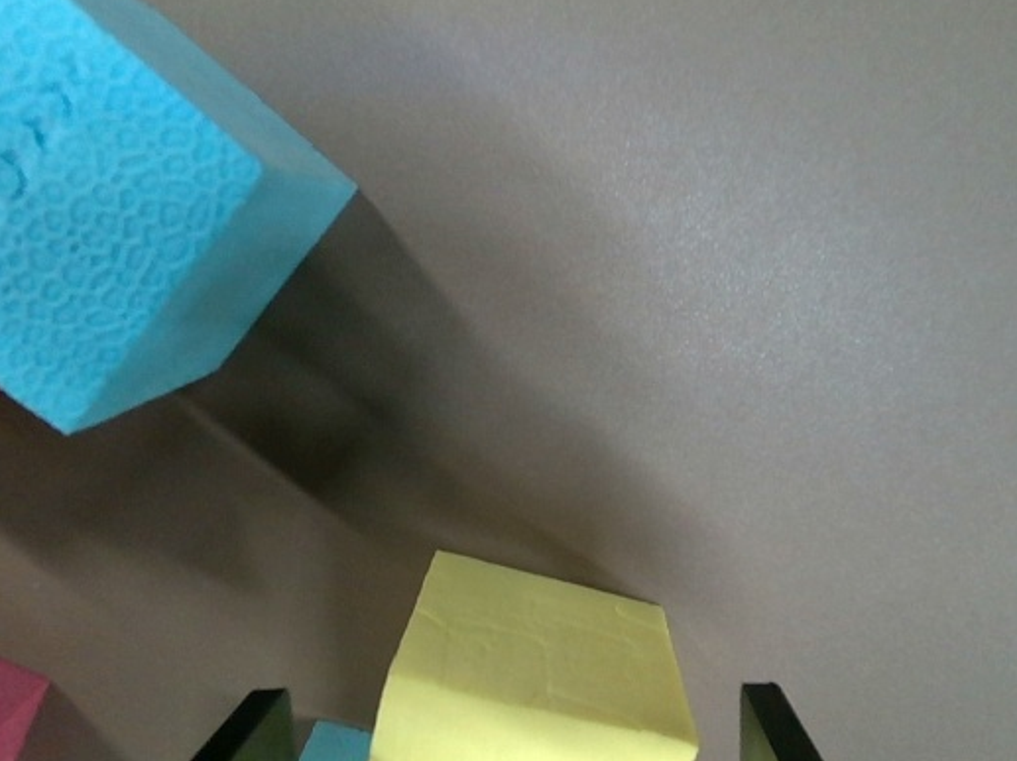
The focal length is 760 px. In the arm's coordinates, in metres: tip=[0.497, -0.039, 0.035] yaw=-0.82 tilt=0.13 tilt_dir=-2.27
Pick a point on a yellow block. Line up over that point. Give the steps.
Yellow block: pixel (536, 744)
Going straight down, the gripper lands at: (519, 695)
Error right in the picture ~ 0.005 m
Error up in the picture ~ 0.008 m (as if seen from straight overhead; perspective puts the point's pixel below the landing spot)
Picture right, in the arm's axes = (cos(yaw), sin(yaw)) = (cos(-0.82), sin(-0.82)) = (0.682, -0.731)
Picture up, in the arm's axes = (-sin(yaw), cos(yaw)) = (0.731, 0.682)
Move = error right * picture right + error up * picture up = 0.005 * (0.682, -0.731) + 0.008 * (0.731, 0.682) = (0.009, 0.002) m
Target = tip + move = (0.497, -0.039) + (0.009, 0.002) = (0.506, -0.037) m
Distance to move = sqrt(0.009**2 + 0.002**2) = 0.009 m
Lined up before moving (within 0.02 m)? 0.009 < 0.02, so yes
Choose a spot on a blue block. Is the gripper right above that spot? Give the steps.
Blue block: pixel (128, 207)
Going straight down, the gripper lands at: (519, 695)
Error right in the picture ~ -0.058 m
Error up in the picture ~ 0.102 m
Picture right, in the arm's axes = (cos(yaw), sin(yaw)) = (cos(-0.82), sin(-0.82)) = (0.682, -0.731)
Picture up, in the arm's axes = (-sin(yaw), cos(yaw)) = (0.731, 0.682)
Move = error right * picture right + error up * picture up = -0.058 * (0.682, -0.731) + 0.102 * (0.731, 0.682) = (0.035, 0.112) m
Target = tip + move = (0.497, -0.039) + (0.035, 0.112) = (0.532, 0.073) m
Distance to move = sqrt(0.035**2 + 0.112**2) = 0.117 m
Lined up (within 0.02 m)? 0.117 >= 0.02, so no
